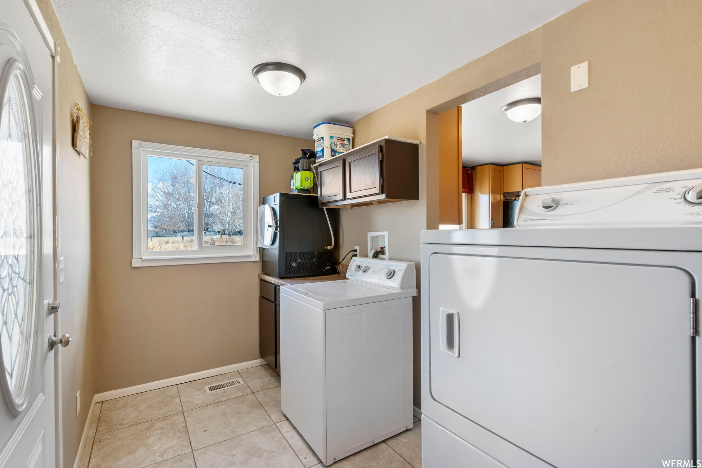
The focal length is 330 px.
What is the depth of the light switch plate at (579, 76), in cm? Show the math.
Opposite edges: (588, 61), (571, 92)
Actual size ≈ 16.4 cm
Size in the image = √((588 - 571)² + (92 - 61)²) = 35 px
Depth = focal length × actual size / size in the image = 330 × 16.4 / 35 = 154.6 cm
